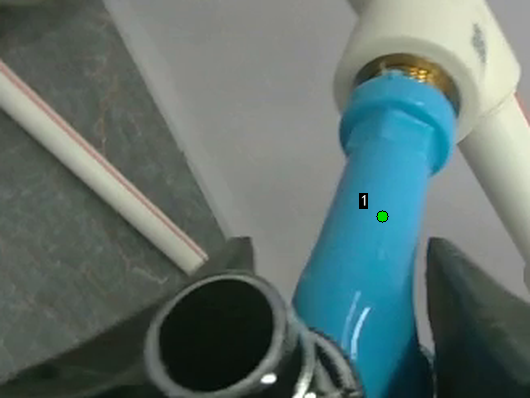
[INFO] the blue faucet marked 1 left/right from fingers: Right 0.9 cm.
